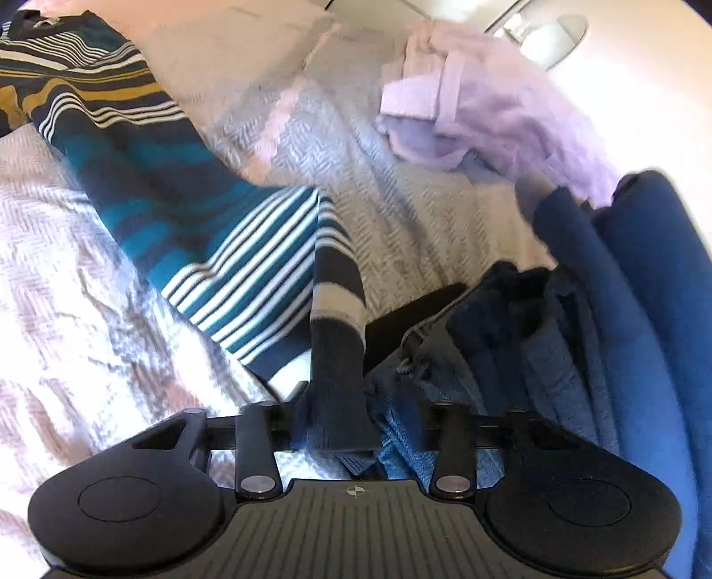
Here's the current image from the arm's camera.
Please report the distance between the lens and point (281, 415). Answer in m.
0.09 meters.

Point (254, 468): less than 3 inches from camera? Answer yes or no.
Yes.

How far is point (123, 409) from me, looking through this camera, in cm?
16 centimeters.

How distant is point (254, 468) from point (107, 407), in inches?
6 inches.

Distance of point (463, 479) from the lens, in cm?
6 centimeters.

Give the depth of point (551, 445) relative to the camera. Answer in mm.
67 millimeters.

